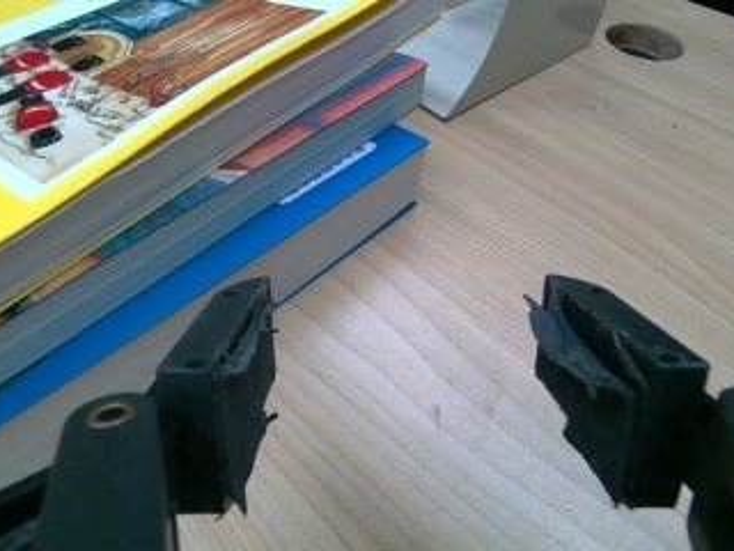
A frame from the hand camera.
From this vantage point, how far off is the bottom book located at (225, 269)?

15.0 centimetres

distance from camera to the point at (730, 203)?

22.8 centimetres

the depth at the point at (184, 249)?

14.7 centimetres

